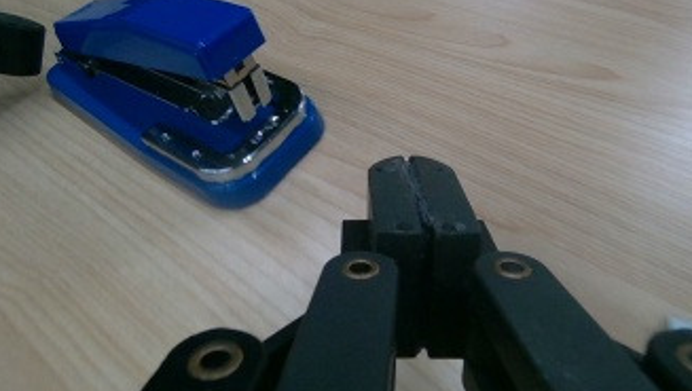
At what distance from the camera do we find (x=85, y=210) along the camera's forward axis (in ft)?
0.590

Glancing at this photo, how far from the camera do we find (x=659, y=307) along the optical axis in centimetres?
13.0

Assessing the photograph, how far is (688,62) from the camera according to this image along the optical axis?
0.619 feet

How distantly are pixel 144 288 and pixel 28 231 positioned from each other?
0.058m

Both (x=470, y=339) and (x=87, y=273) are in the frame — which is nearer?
(x=470, y=339)

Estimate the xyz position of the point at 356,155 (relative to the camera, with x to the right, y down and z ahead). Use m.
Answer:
(0.004, -0.016, 0.180)

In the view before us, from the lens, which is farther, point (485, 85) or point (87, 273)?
point (485, 85)

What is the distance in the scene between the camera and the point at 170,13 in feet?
0.509

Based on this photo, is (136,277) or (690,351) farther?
(136,277)

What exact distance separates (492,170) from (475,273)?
0.105 m

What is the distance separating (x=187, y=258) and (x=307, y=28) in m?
0.136

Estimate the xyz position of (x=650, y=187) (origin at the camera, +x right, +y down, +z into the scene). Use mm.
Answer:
(107, -3, 155)

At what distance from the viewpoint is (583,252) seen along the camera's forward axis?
144 mm

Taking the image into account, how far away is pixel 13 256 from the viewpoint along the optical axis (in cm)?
17.1

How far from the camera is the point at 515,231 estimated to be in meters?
0.151

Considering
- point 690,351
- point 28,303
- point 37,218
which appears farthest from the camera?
point 37,218

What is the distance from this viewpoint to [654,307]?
0.130 m

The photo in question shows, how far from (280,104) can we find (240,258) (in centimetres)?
5.9

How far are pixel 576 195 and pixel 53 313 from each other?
0.179 metres

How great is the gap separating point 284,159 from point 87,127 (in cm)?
10.0

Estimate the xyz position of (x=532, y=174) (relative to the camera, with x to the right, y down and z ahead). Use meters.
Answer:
(0.068, -0.008, 0.164)

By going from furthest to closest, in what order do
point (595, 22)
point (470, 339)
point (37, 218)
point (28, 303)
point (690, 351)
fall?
point (595, 22) → point (37, 218) → point (28, 303) → point (470, 339) → point (690, 351)

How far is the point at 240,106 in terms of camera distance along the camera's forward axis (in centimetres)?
16.5
